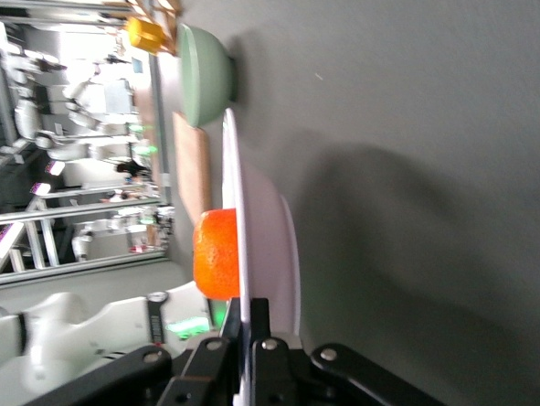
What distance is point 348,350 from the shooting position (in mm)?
116

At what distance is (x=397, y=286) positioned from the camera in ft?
0.680

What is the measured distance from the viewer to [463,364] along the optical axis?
17.0cm

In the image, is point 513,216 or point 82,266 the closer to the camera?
point 513,216

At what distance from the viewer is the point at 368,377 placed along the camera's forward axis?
0.101m

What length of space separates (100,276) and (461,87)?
1421 millimetres

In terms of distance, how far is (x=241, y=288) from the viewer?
0.476 ft

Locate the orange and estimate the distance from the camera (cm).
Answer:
(216, 254), 20.7 cm

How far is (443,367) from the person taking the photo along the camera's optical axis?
18.2cm

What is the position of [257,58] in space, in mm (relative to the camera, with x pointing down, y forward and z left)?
(-156, 378, 14)

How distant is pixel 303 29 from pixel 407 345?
0.238 meters

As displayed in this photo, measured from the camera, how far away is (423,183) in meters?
0.182

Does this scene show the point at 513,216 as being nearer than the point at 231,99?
Yes

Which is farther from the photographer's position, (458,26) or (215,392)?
(458,26)

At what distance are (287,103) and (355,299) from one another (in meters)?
0.179

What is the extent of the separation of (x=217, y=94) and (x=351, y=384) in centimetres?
39.4

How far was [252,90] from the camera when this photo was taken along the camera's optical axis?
0.401 meters

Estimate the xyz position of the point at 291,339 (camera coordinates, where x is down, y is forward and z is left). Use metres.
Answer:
(0.052, 0.134, -0.008)
